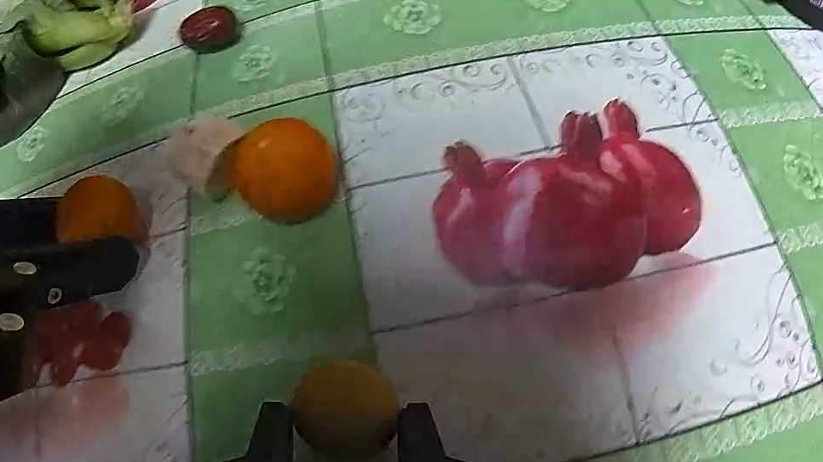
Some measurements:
<question>Would the orange fruit at x=281, y=162 be too wide for fingers opened to 0.061 m?</question>
<answer>No</answer>
<question>On the screen, to get to the orange fruit at x=281, y=162, which vertical direction does the brown round fruit at x=343, y=403 need to take?</question>
<answer>Up</answer>
